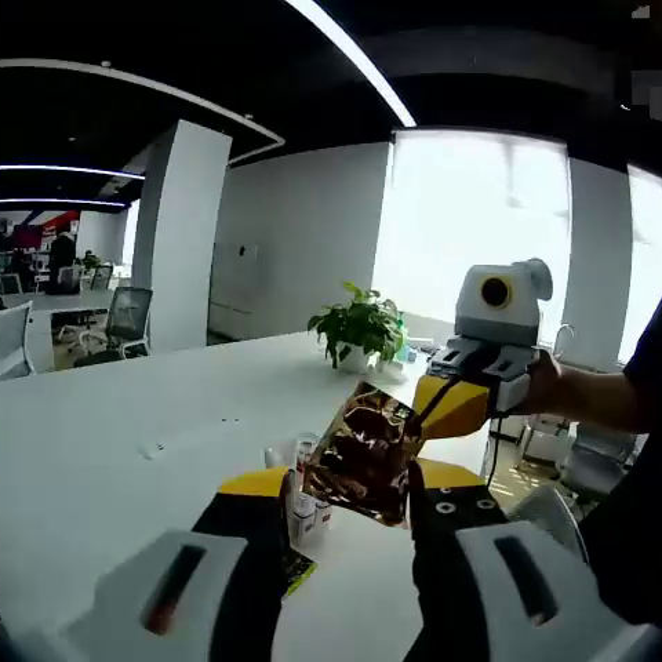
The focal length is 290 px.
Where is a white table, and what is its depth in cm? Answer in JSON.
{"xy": [98, 442], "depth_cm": 44.9}
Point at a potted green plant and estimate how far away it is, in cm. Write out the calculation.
Location: (356, 328)
Edge pixels: (332, 305), (390, 360)
Apparent size = sqrt((390 - 332)^2 + (360 - 305)^2) = 80 px
Physical size ≈ 33.3 cm
Depth = focal length * physical size / apparent size = 290 * 33.3 / 80 = 120.7 cm
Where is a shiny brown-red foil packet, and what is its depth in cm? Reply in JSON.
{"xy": [364, 458], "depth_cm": 11.9}
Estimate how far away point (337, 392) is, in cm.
98.5
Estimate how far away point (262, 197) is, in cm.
331.1
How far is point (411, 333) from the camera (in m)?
2.554
